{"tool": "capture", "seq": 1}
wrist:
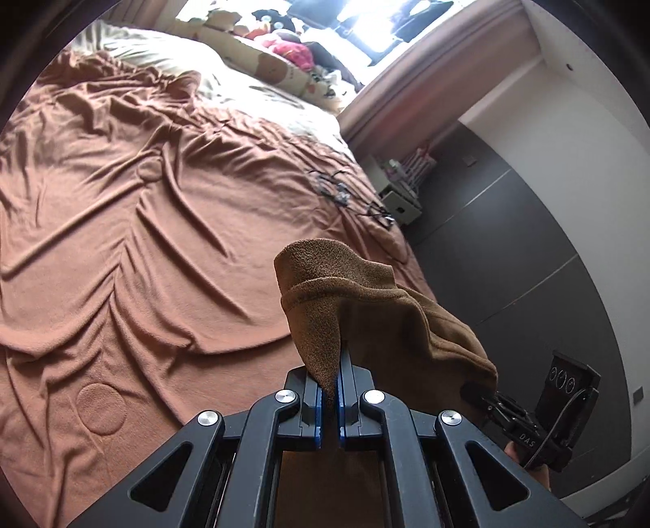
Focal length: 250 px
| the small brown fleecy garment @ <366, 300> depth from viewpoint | 0.122 metres |
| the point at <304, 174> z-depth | 0.595 metres |
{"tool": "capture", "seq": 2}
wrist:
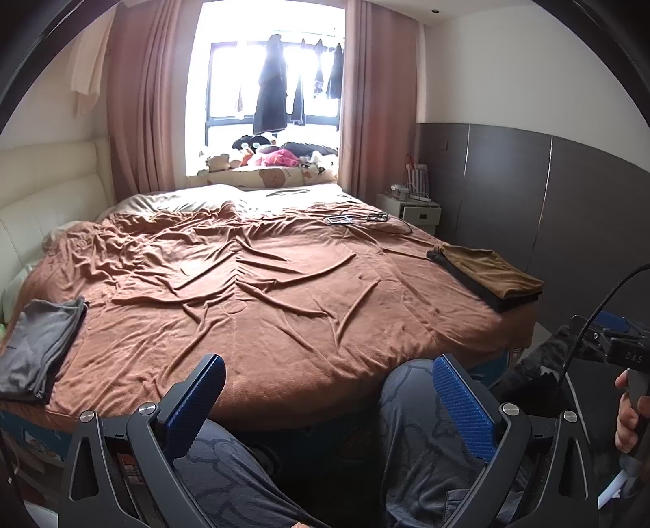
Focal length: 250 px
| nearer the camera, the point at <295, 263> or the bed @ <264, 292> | The bed @ <264, 292> |
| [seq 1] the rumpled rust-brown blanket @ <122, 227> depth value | 0.260 metres |
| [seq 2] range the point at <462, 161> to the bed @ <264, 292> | 1.776 metres |
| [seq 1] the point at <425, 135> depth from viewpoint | 1.495 metres |
